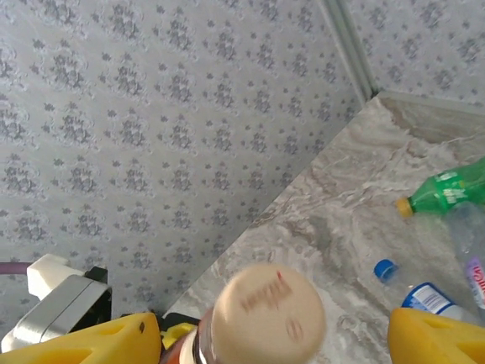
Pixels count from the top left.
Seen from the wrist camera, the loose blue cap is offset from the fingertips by 159 mm right.
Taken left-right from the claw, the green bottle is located 265 mm right.
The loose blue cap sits 452 mm from the camera.
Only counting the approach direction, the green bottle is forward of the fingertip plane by 344 mm.
